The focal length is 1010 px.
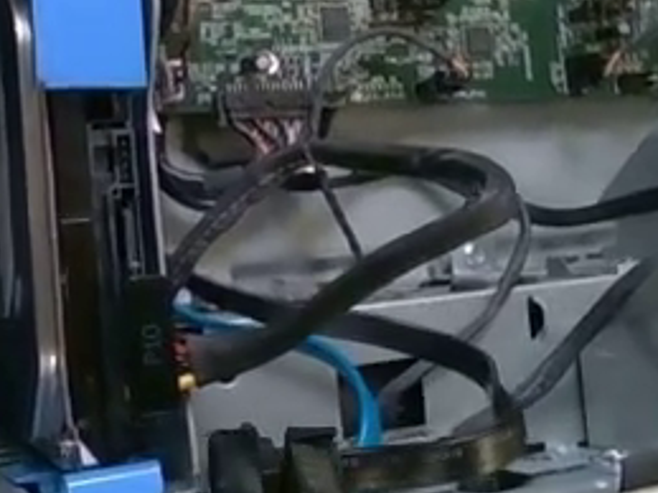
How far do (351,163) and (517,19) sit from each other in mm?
91

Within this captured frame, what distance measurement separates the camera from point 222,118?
12.64 inches

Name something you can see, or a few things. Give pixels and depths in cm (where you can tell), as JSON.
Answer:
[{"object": "disk", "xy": [102, 209], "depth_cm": 17.5}, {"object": "blue cable", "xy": [364, 402]}]

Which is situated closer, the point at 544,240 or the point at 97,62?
the point at 97,62

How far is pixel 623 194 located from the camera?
0.338 meters

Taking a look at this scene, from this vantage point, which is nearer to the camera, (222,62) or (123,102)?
(123,102)

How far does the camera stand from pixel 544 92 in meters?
0.384

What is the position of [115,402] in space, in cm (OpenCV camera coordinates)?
(-3.7, 2.7, 17.3)

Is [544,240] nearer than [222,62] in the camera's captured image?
No

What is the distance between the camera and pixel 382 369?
0.255 meters

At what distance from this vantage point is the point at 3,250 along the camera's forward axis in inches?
7.30

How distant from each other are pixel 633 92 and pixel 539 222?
0.259ft

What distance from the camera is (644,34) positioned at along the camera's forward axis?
40.1 centimetres

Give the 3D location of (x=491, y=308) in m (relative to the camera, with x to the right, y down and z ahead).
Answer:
(0.041, 0.016, 0.271)

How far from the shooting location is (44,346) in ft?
0.571

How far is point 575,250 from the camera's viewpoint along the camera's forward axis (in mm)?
351

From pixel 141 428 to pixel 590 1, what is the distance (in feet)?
0.921

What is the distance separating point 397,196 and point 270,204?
0.051 metres
